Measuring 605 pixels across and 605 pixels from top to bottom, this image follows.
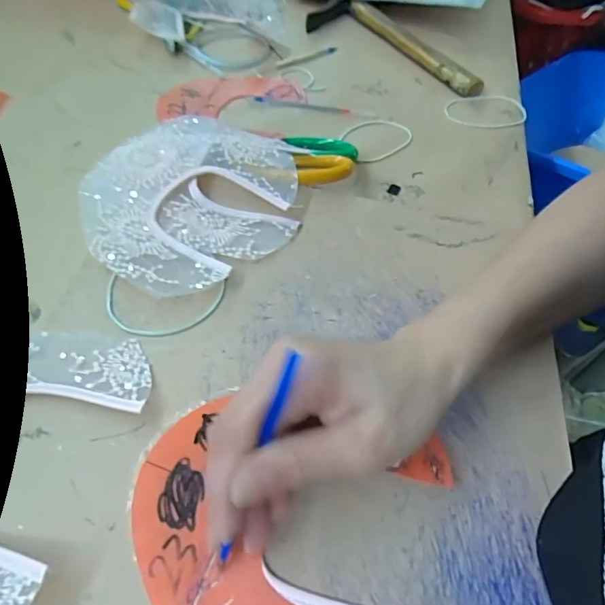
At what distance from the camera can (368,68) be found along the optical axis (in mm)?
521

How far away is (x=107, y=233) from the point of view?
30.9 cm

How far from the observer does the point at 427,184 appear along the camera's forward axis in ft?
1.355

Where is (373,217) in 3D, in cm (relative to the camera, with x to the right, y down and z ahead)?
(5.3, -6.3, 35.2)

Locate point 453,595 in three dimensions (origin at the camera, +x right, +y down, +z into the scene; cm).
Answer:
(6.7, 13.0, 21.1)

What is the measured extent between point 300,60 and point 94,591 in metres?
0.515

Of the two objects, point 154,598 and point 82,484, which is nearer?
point 154,598

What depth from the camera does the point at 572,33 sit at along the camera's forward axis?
0.893m

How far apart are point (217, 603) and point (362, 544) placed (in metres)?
0.068

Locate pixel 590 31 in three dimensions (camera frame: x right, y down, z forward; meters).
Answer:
(0.543, -0.511, 0.895)

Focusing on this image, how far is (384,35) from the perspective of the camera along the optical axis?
0.574m

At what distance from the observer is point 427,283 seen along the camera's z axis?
31.5cm

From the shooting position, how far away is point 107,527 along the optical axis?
0.217 meters

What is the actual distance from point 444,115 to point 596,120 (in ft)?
2.471

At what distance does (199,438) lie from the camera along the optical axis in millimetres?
239

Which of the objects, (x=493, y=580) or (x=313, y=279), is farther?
(x=313, y=279)

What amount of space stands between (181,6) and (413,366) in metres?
0.550

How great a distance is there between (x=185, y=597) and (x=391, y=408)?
0.119 m

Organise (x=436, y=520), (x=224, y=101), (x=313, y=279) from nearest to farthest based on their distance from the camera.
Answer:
(x=436, y=520) < (x=313, y=279) < (x=224, y=101)

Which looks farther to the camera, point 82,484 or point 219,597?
point 82,484

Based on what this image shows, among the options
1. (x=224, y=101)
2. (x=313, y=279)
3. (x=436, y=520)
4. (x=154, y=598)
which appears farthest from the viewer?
(x=224, y=101)

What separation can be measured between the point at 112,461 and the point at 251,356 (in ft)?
0.294

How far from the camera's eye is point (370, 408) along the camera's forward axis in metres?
0.196
